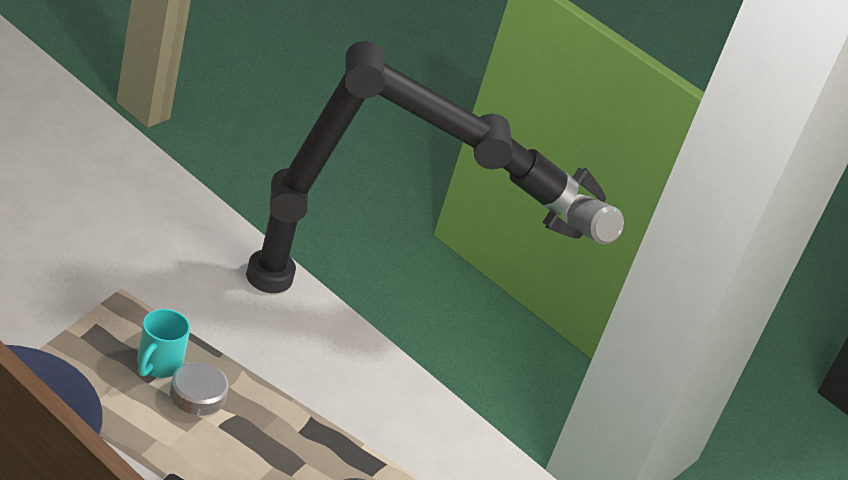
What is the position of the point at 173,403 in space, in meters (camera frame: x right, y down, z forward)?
(-0.374, 0.244, 2.518)

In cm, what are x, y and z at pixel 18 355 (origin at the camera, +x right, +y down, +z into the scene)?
(-60.1, 17.1, 249.9)

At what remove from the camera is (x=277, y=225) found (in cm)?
268.4

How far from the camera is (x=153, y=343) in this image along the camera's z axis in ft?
8.242

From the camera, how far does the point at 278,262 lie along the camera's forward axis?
2.732m

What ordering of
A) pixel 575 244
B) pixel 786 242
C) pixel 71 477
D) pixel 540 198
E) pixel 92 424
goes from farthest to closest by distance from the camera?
pixel 575 244, pixel 786 242, pixel 540 198, pixel 92 424, pixel 71 477

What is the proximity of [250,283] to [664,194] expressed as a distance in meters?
0.953

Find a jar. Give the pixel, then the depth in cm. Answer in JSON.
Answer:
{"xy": [594, 219], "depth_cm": 266.6}

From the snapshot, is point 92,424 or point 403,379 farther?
point 403,379

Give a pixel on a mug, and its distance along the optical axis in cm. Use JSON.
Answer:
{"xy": [162, 343], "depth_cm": 251.0}

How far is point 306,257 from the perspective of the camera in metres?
4.200

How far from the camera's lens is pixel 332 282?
4.153 m

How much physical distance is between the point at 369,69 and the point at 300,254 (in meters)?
1.763

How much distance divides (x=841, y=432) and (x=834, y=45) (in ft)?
4.975

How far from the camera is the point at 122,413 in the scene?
2485 millimetres

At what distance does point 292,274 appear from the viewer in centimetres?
275.6

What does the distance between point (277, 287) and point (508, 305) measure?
5.138 ft

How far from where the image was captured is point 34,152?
9.465 feet

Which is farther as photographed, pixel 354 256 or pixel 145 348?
pixel 354 256
